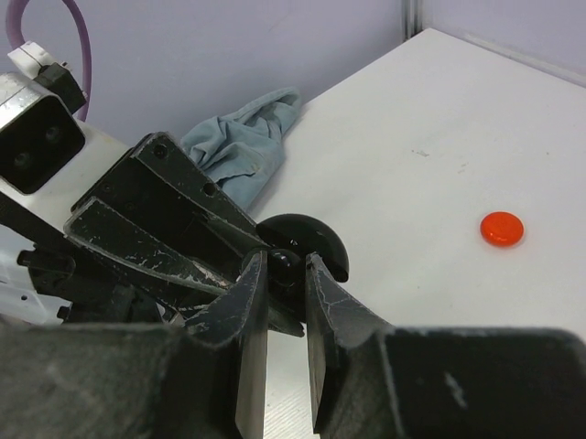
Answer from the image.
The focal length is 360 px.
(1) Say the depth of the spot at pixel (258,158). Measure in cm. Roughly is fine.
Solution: 60
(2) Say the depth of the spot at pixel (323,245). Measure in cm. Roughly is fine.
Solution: 15
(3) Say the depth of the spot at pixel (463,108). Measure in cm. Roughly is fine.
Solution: 61
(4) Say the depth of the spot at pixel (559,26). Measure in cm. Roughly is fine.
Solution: 55
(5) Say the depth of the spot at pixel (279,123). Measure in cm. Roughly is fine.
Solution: 67
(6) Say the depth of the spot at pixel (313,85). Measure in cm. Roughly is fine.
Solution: 77
